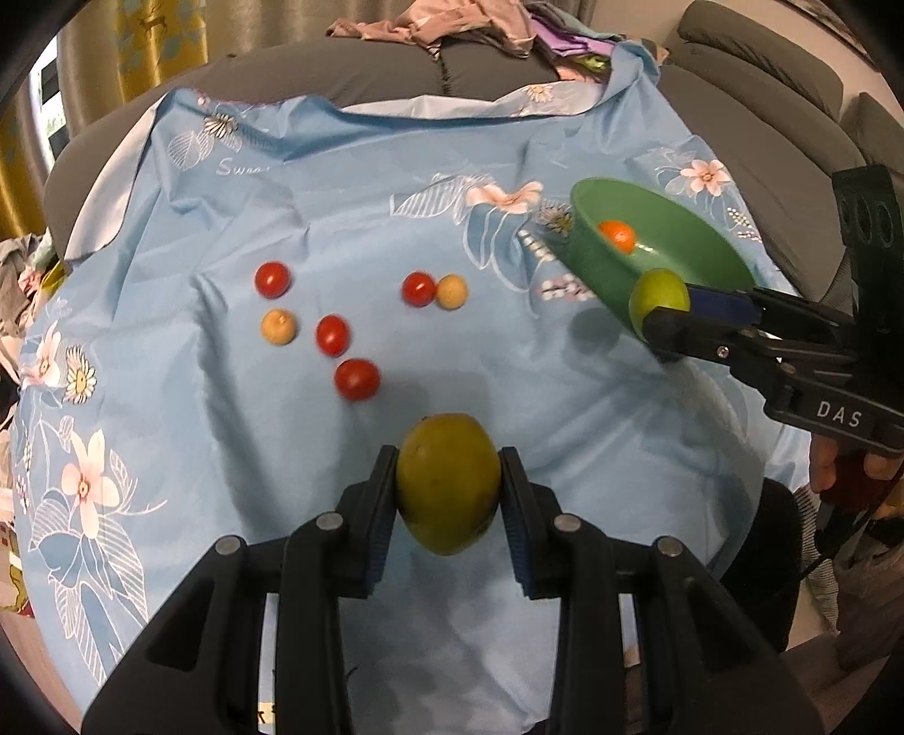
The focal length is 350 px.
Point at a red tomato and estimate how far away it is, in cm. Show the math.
Pixel: (356, 379)
Endpoints: (334, 379), (380, 379)
Apparent size = 380 - 334 = 46 px
Physical size ~ 2.9 cm
Depth = focal length * physical size / apparent size = 350 * 2.9 / 46 = 22.1 cm
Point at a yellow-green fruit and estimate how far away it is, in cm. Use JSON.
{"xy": [447, 470], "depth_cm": 9.4}
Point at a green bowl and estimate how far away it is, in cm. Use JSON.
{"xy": [676, 241], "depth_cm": 31.8}
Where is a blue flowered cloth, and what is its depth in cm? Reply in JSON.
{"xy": [164, 429], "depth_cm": 18.1}
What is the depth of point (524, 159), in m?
0.425
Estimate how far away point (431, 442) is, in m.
0.099
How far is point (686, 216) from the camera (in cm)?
29.7
